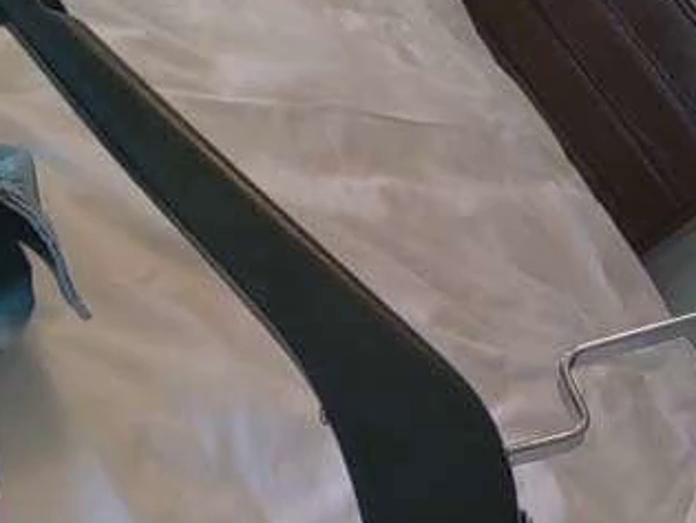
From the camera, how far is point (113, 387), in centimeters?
52.7 centimeters
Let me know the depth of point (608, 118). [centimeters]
297.4 centimeters
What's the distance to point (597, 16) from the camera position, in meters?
2.972 meters
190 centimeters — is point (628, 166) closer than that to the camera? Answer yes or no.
no
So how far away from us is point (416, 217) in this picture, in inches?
37.9 inches
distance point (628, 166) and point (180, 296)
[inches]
102.0 inches
